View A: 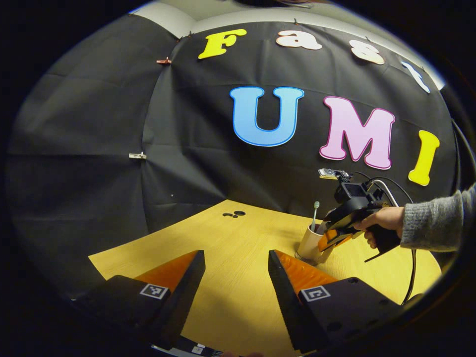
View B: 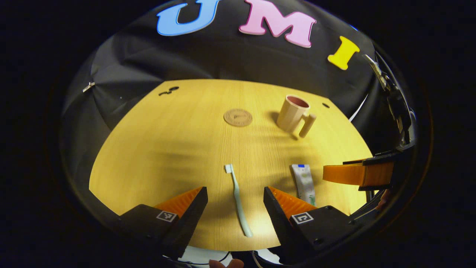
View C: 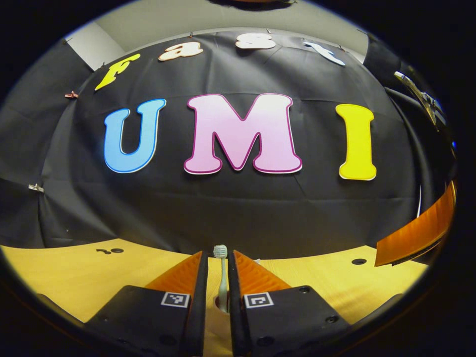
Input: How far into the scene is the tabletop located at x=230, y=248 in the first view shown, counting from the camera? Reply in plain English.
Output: Estimated at 45.0 centimeters.
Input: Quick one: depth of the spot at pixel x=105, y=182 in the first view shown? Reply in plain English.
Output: Approximately 52.7 centimeters.
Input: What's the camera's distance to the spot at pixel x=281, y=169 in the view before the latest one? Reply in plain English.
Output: 25.7 centimeters, roughly.
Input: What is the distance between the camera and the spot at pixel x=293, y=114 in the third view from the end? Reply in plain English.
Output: About 59.4 centimeters from the camera.
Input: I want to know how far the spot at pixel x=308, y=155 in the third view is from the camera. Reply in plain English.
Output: I'd estimate 47.7 centimeters.
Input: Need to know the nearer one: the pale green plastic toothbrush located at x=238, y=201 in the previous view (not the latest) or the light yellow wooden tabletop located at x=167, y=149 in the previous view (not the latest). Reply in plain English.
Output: The pale green plastic toothbrush is closest.
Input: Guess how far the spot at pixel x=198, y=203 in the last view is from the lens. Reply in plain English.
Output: Estimated at 50.0 centimeters.
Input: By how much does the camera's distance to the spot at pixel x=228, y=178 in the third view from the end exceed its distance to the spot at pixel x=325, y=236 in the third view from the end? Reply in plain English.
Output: Depth difference is 51.9 centimeters.
